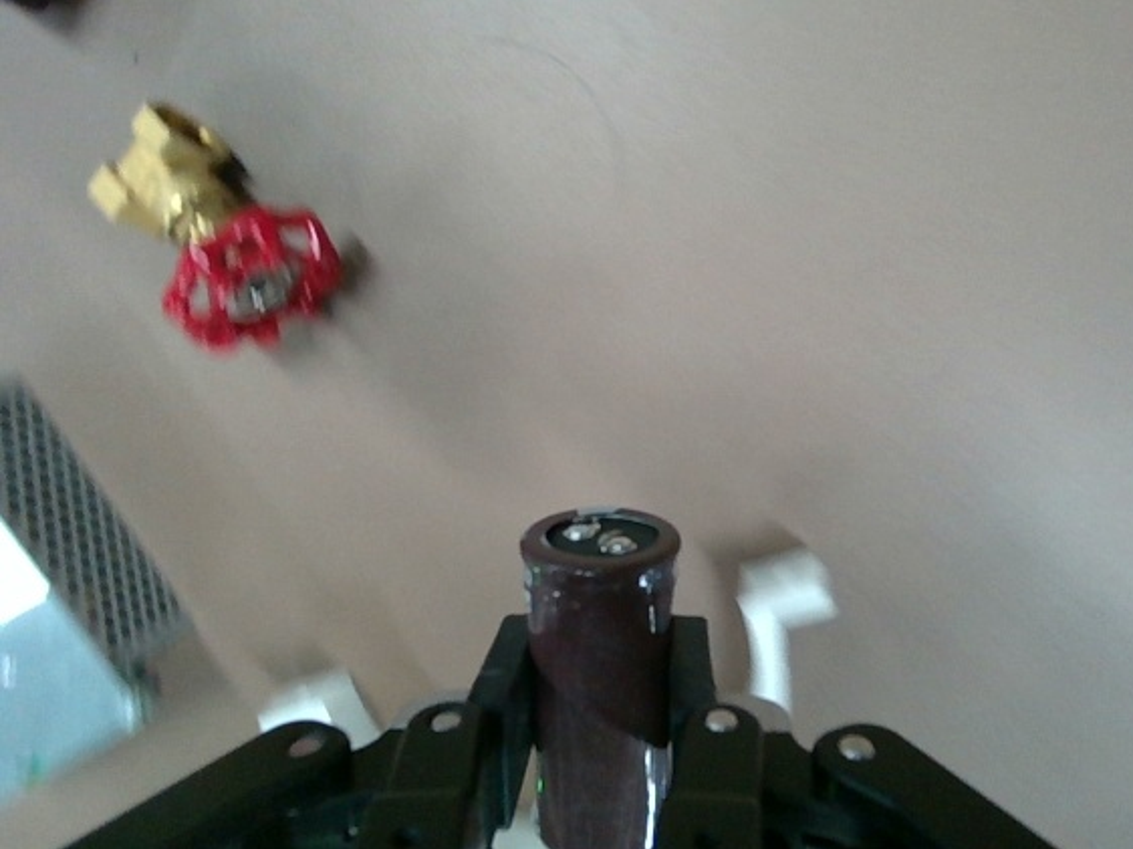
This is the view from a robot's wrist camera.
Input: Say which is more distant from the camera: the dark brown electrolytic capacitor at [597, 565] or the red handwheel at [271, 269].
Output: the red handwheel
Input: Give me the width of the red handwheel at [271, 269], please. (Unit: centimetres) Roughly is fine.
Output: Maybe 5 cm.
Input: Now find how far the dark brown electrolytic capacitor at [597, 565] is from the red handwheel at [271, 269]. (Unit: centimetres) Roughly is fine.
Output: Straight line: 14 cm.
